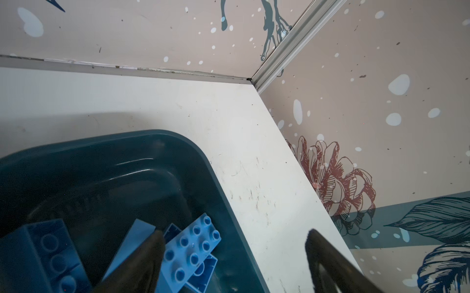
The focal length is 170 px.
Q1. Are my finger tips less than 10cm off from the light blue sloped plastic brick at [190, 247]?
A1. yes

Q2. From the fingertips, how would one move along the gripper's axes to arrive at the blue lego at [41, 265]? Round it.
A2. left 13cm, then down 3cm, then forward 0cm

